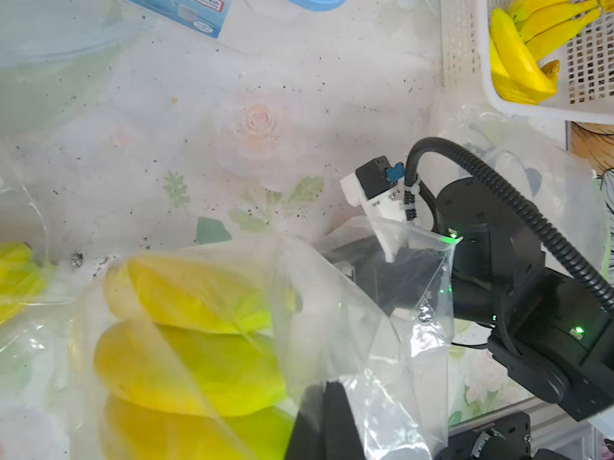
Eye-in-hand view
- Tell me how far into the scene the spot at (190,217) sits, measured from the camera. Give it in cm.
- It's about 37.3 centimeters away.
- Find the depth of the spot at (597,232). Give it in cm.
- 64.7 centimeters or so.
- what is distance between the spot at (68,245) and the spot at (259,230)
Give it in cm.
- Looks like 17.3 centimeters.
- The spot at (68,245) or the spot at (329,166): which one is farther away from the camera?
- The spot at (329,166) is further.
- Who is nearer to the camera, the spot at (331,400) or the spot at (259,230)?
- The spot at (331,400) is the nearer one.
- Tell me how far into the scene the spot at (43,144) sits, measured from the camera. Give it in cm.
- About 32.5 centimeters from the camera.
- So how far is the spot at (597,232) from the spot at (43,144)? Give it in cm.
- roughly 84.8 centimeters
